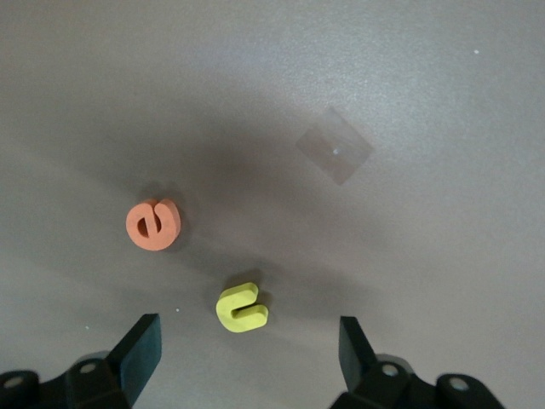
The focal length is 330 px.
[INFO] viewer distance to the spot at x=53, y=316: 18.9 centimeters
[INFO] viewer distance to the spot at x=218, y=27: 14.5 centimeters
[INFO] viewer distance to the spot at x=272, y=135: 15.6 centimeters
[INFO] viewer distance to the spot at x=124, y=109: 15.6 centimeters
